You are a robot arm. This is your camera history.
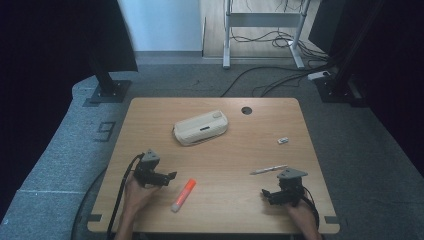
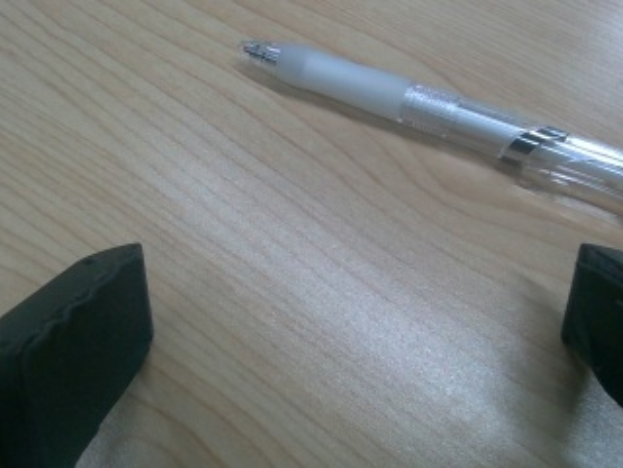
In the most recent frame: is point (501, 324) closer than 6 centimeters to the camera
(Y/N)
N
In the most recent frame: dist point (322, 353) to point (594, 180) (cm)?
8.2
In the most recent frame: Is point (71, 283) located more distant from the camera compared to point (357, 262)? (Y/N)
N
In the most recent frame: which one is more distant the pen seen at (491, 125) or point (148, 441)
pen seen at (491, 125)
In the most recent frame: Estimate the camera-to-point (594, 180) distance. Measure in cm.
10.7
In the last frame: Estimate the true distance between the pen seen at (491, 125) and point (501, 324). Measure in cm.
5.2
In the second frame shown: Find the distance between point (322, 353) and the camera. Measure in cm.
9.4
